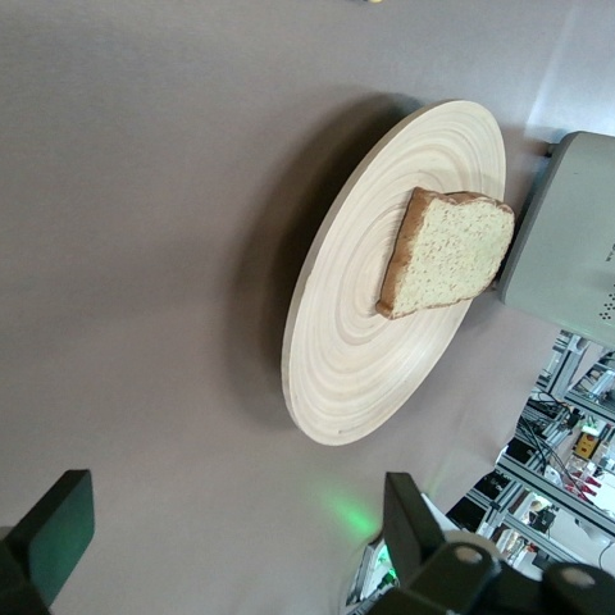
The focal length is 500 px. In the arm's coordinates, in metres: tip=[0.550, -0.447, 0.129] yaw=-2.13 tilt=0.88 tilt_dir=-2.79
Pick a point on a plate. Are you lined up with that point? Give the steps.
Plate: pixel (355, 333)
Spot straight below the gripper: (57, 334)
Offset right in the picture: about 0.236 m
Offset up in the picture: about -0.113 m
Picture right, in the arm's axes = (cos(yaw), sin(yaw)) = (cos(-2.13), sin(-2.13)) = (-0.531, -0.848)
Picture up, in the arm's axes = (-sin(yaw), cos(yaw)) = (0.848, -0.531)
Move = offset right * picture right + offset up * picture up = 0.236 * (-0.531, -0.848) + (-0.113) * (0.848, -0.531) = (-0.221, -0.140) m
Goal = tip + move = (0.550, -0.447) + (-0.221, -0.140) = (0.329, -0.587) m
Distance to move = sqrt((-0.221)^2 + (-0.140)^2) = 0.262 m
Lined up (within 0.02 m)? 0.262 >= 0.02, so no
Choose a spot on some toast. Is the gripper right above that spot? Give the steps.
Toast: pixel (447, 250)
Spot straight below the gripper: (57, 334)
Offset right in the picture: about 0.323 m
Offset up in the picture: about -0.054 m (measured in the arm's xy plane; from this camera angle, the point appears above the landing spot)
Picture right, in the arm's axes = (cos(yaw), sin(yaw)) = (cos(-2.13), sin(-2.13)) = (-0.531, -0.848)
Picture up, in the arm's axes = (-sin(yaw), cos(yaw)) = (0.848, -0.531)
Move = offset right * picture right + offset up * picture up = 0.323 * (-0.531, -0.848) + (-0.054) * (0.848, -0.531) = (-0.217, -0.245) m
Goal = tip + move = (0.550, -0.447) + (-0.217, -0.245) = (0.333, -0.692) m
Distance to move = sqrt((-0.217)^2 + (-0.245)^2) = 0.327 m
Lined up (within 0.02 m)? 0.327 >= 0.02, so no
